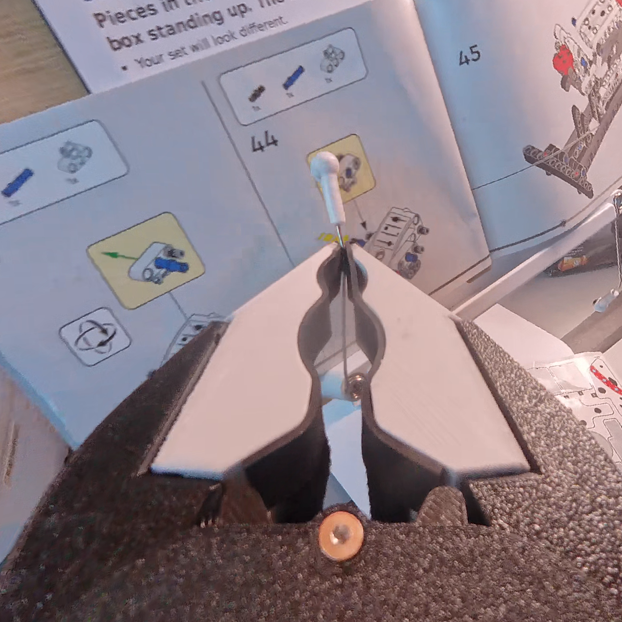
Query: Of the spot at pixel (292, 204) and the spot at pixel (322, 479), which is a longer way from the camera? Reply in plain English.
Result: The spot at pixel (322, 479) is the farther one.
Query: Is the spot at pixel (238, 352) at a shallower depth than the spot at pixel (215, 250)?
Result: yes
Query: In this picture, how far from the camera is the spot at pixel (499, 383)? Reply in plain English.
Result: Close to 3.1 inches.
